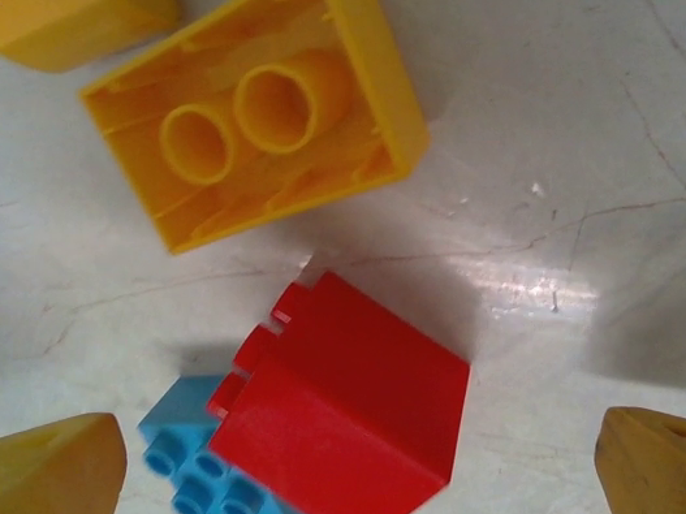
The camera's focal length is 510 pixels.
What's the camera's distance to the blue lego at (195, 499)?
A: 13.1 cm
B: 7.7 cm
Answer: A: 13.1 cm
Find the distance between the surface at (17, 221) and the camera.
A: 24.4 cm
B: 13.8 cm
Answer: B: 13.8 cm
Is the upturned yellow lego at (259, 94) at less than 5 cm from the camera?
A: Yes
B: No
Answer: B: No
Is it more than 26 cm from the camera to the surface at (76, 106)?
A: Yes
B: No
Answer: B: No
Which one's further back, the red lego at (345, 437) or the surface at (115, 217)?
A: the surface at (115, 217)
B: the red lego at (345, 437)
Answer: A: the surface at (115, 217)
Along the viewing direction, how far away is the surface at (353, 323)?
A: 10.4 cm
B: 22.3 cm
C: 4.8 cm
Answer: A: 10.4 cm
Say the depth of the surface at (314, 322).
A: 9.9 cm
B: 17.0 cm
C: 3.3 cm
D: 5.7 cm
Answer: A: 9.9 cm
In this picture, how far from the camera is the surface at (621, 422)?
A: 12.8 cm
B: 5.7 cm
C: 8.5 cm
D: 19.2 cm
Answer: C: 8.5 cm
